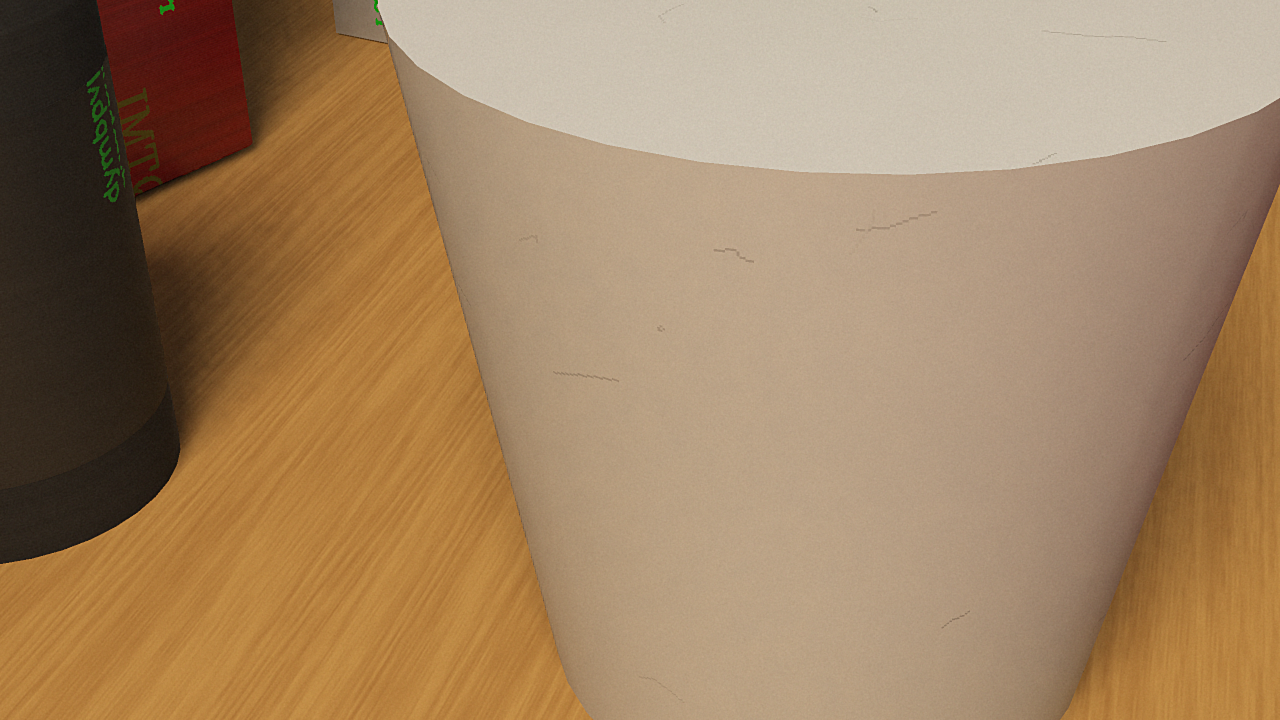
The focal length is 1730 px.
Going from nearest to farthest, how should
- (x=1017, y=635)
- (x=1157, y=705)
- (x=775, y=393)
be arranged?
(x=775, y=393)
(x=1017, y=635)
(x=1157, y=705)

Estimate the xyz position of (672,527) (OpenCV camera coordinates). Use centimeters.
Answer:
(0.4, 2.0, 21.1)

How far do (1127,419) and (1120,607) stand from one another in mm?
82

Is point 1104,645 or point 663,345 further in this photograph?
point 1104,645

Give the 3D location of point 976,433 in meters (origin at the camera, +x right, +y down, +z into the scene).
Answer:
(0.038, 0.008, 0.194)

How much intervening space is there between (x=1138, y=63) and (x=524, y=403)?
8.4 centimetres

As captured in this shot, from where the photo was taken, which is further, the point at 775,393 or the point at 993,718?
the point at 993,718

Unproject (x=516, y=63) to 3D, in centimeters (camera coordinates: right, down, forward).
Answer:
(-1.4, -3.4, 19.5)

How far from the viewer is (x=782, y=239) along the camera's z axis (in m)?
0.18

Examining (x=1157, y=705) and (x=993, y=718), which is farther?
(x=1157, y=705)

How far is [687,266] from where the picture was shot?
18.2cm

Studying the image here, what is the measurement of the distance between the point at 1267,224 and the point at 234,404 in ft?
0.75

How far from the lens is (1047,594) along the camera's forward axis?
0.22 metres

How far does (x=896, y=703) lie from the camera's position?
0.740ft

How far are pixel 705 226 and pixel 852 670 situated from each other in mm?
71

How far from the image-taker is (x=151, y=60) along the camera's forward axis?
0.40 metres

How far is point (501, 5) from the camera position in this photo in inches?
8.32

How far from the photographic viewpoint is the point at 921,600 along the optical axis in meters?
0.21

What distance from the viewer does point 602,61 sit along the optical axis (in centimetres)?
19.6

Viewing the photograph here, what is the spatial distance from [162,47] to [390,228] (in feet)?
0.22

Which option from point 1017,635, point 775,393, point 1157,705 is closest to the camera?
point 775,393

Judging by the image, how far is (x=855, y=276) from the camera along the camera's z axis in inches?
7.02

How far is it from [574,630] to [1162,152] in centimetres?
11.1
